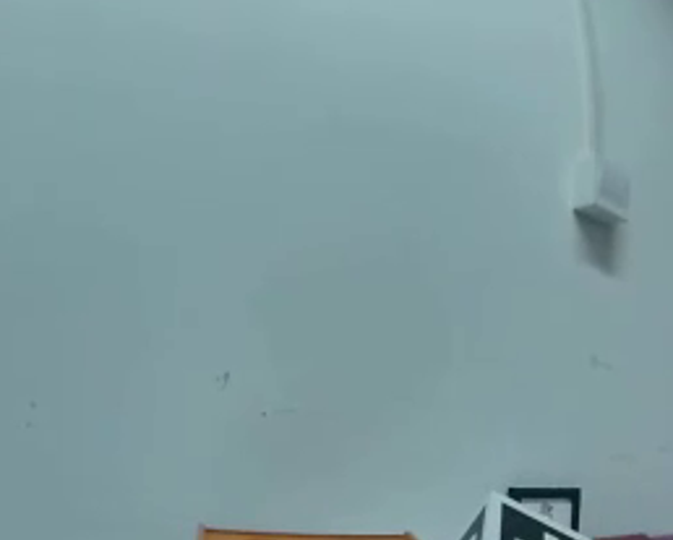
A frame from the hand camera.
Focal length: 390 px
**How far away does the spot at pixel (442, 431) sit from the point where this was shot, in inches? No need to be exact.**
About 20 in

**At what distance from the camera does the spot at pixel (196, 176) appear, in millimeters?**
About 473 mm

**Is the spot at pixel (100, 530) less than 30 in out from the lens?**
Yes

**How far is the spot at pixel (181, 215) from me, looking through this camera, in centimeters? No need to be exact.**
About 46 cm

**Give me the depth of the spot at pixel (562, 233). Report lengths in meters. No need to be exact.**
About 0.60 m

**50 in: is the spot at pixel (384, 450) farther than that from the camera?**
No

